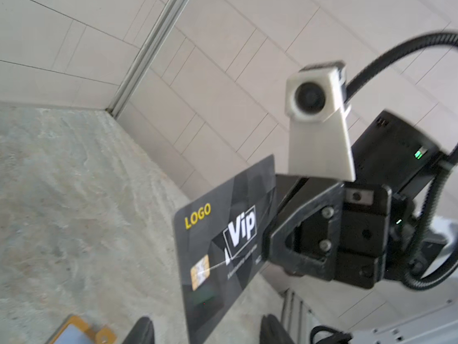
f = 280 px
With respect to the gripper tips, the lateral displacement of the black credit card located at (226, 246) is 1.0 centimetres to the right.
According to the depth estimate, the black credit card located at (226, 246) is 12.2 centimetres from the camera.
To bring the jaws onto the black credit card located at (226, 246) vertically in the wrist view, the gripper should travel 0.5 centimetres up.
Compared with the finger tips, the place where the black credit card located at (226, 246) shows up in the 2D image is higher.
